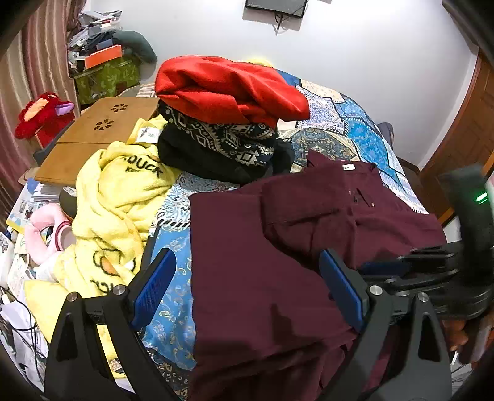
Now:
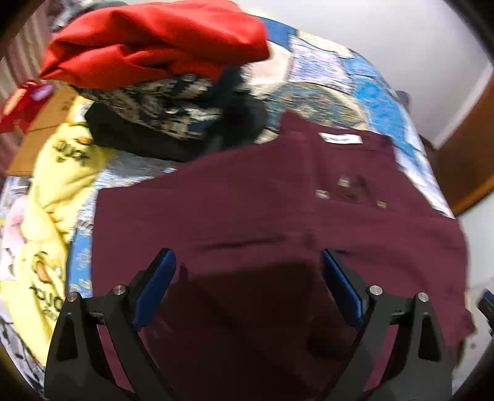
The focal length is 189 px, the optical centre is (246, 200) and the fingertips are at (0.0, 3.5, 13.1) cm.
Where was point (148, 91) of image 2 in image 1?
[234, 130]
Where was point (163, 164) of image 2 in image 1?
[224, 184]
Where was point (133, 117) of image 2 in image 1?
[214, 146]
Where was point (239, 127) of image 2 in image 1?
[281, 161]
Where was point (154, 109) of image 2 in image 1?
[234, 143]
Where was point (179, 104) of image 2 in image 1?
[251, 142]
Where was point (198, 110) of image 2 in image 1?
[264, 148]
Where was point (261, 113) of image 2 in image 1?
[291, 152]
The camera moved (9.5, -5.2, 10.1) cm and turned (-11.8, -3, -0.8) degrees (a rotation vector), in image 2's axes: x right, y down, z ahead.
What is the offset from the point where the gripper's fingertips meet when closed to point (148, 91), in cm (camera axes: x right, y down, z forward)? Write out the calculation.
In image 1: (234, 130)
Lens distortion: too large to triangulate
Estimated depth ≈ 14.7 cm
Right of the camera ≈ -9.8 cm
Down from the camera ≈ -10.8 cm
Offset = (right, down, depth) − fingertips = (-9.8, -10.8, 14.7) − (0.0, 3.5, 13.1) = (-9.8, -14.3, 1.6) cm
Would closing now pinch that exact spot? no
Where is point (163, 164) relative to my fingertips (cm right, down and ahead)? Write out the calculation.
In image 1: (224, 184)
Lens distortion: too large to triangulate
Estimated depth ≈ 24.3 cm
Right of the camera ≈ -11.6 cm
Down from the camera ≈ -5.0 cm
Offset = (right, down, depth) − fingertips = (-11.6, -5.0, 24.3) − (0.0, 3.5, 13.1) = (-11.6, -8.5, 11.2) cm
Would closing now pinch that exact spot? no
